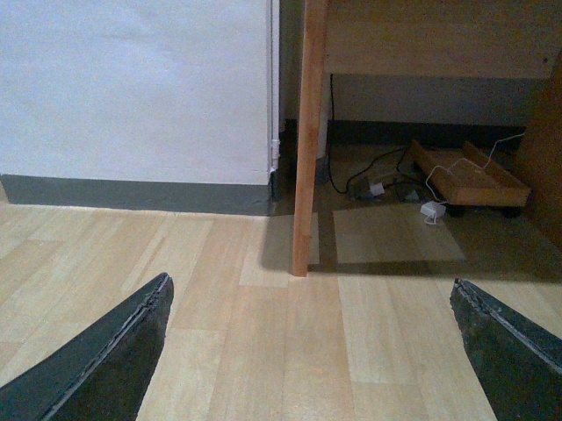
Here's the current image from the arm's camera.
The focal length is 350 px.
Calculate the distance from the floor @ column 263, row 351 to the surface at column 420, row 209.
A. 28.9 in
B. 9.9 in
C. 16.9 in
A
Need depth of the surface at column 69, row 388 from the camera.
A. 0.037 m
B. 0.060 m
B
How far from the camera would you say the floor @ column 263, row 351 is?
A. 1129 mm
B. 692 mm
B
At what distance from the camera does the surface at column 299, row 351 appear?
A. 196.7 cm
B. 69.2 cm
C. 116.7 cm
B
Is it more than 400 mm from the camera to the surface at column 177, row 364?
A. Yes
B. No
A
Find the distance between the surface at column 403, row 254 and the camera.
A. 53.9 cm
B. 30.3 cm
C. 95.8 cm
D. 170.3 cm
C
